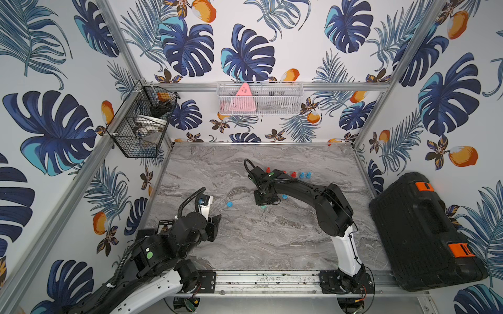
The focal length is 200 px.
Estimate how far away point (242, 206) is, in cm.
97.0
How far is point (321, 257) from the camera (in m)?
0.824
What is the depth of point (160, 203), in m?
0.986
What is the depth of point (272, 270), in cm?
79.4
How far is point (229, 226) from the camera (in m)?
0.908
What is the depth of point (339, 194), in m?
0.565
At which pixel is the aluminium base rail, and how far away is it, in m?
(295, 284), 0.769 m
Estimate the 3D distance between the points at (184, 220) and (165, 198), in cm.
58.7
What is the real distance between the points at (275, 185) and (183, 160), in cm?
70.2
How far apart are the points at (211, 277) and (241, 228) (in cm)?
23.1
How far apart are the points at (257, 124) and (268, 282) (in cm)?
81.1
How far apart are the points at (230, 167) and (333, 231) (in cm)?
70.9
